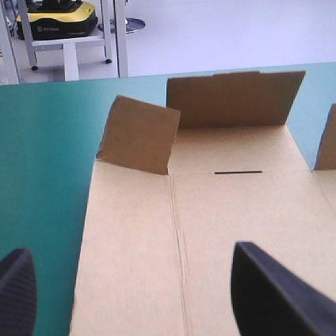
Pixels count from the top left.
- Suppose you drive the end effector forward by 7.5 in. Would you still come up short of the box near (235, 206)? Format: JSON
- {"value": true}
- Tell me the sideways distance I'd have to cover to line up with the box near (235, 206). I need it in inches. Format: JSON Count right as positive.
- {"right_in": 5.0}
